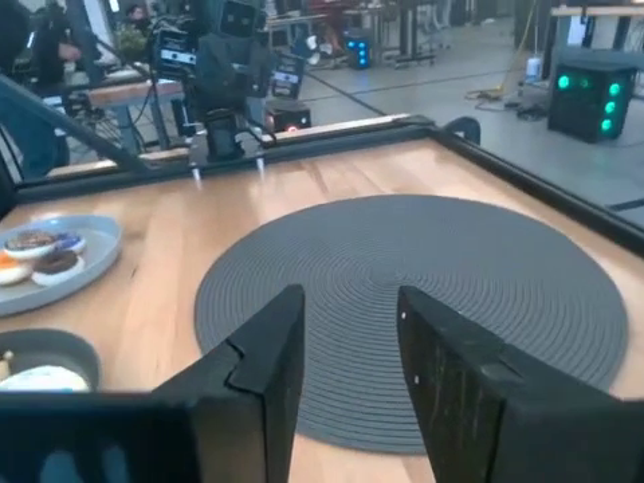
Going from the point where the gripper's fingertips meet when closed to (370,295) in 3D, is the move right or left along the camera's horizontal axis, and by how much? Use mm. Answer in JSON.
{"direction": "right", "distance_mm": 36}

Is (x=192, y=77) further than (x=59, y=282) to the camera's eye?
Yes

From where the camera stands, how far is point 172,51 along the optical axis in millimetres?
522

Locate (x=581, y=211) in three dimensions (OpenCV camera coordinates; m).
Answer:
(0.278, -0.032, 0.476)

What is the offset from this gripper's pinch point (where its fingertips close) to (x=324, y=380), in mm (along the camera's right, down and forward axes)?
(-6, 79, 199)

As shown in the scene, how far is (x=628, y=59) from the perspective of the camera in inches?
113.39

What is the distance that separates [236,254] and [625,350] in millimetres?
353

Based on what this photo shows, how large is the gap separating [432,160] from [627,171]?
7.476 feet

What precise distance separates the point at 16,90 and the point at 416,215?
1.924 feet

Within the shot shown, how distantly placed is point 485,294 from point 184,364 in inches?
9.98

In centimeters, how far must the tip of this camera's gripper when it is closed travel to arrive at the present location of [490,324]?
26.9

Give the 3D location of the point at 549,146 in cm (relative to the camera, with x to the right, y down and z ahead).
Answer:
(144.5, -60.2, 282.0)

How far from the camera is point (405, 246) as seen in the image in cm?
45.9

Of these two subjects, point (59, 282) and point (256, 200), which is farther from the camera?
point (256, 200)

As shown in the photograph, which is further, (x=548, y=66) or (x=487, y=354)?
(x=548, y=66)

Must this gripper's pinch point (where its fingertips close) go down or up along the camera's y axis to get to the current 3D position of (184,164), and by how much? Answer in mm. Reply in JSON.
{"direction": "up", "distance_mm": 147}

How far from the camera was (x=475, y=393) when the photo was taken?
68mm

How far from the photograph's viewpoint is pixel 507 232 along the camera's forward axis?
46.7 cm

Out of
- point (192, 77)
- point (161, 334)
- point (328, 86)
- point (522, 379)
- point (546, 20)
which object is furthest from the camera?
point (328, 86)

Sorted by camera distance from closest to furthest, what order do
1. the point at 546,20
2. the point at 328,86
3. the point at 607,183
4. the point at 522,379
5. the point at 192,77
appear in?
the point at 522,379 < the point at 192,77 < the point at 607,183 < the point at 546,20 < the point at 328,86

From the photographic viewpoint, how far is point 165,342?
0.36 meters

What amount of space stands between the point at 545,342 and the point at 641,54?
3.40 m

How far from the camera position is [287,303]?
93 millimetres

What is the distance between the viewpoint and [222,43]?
52.9 cm

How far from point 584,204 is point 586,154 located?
8.449ft

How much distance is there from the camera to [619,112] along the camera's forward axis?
2.81m

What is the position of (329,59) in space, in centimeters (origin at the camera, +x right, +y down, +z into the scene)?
(6.8, -174.7, 420.5)
